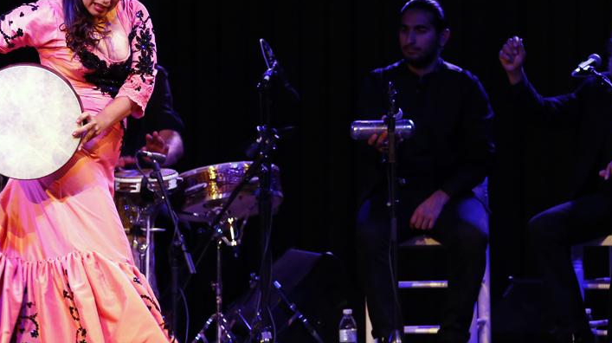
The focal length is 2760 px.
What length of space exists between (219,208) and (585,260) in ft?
10.2

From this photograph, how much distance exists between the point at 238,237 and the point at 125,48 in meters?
4.22

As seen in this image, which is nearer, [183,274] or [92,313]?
[92,313]

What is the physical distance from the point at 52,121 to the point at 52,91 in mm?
110

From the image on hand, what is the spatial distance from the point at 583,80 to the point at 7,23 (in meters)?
5.62

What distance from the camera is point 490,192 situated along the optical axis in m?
14.6

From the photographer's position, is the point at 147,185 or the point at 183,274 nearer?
the point at 147,185

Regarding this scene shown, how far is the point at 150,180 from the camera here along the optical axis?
38.7 feet

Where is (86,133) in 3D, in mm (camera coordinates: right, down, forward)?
(-643, -111, 8109)

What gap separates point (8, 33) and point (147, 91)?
47cm

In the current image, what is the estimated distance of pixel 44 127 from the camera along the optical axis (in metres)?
8.09

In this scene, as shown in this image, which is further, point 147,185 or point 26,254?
point 147,185

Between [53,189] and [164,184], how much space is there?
136 inches

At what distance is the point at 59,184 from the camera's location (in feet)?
27.1

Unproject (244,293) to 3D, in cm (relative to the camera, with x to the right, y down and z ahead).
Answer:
(-31, 60, 1373)

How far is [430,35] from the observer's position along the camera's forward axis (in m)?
12.9

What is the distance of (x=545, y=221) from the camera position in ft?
39.7

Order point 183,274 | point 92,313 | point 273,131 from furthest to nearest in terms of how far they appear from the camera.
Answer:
point 183,274, point 273,131, point 92,313

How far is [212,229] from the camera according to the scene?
38.7 ft

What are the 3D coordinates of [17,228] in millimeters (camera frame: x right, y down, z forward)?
(-864, 170, 8269)

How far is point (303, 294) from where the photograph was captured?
1303 cm

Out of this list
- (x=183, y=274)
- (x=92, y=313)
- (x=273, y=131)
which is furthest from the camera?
(x=183, y=274)

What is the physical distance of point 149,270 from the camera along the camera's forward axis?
12.2 meters
